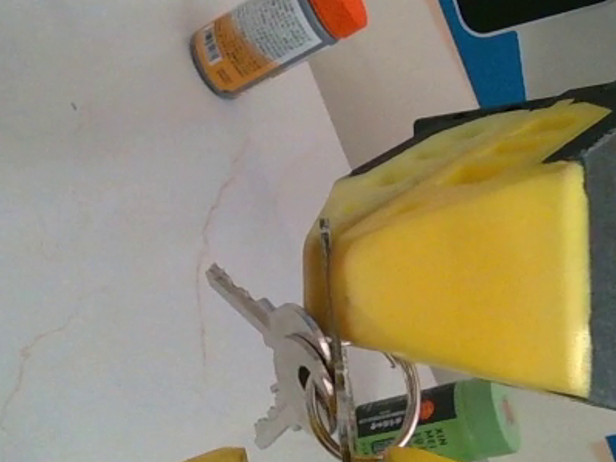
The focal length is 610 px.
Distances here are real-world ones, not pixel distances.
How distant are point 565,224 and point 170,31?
0.361m

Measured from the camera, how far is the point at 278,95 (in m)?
0.508

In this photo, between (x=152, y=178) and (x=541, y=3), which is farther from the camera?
(x=152, y=178)

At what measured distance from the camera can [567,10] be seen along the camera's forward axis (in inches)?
5.28

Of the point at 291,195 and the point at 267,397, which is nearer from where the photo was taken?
the point at 267,397

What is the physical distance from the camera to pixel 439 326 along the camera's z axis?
0.279ft

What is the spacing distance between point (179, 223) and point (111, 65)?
93 mm

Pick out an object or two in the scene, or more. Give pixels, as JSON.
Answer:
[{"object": "key", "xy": [250, 305]}]

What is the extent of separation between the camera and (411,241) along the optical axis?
0.277 ft

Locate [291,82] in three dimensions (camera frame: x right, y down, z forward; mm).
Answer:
(-15, -131, 540)

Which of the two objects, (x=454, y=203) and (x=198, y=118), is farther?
(x=198, y=118)

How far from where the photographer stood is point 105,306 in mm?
269

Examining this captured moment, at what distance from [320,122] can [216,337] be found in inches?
11.59

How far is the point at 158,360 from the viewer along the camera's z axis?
28.6 centimetres

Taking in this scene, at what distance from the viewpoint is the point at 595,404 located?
0.090 metres

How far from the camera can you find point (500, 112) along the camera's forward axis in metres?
0.143

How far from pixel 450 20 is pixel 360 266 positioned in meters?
0.568

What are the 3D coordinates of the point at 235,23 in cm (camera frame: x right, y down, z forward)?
(-4.6, -13.1, 39.0)
